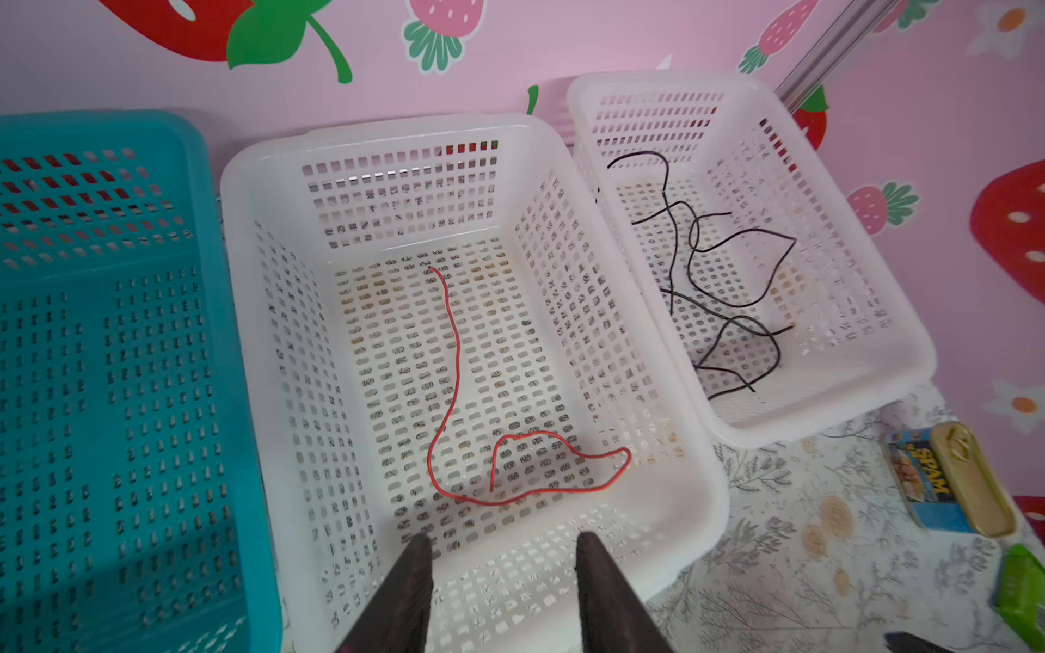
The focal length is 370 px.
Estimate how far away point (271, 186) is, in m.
0.272
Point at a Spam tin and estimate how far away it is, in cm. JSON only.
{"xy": [930, 477], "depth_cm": 37.0}
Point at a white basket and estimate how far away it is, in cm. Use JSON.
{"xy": [357, 205], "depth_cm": 31.9}
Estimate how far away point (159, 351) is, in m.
0.298
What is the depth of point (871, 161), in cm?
50.9
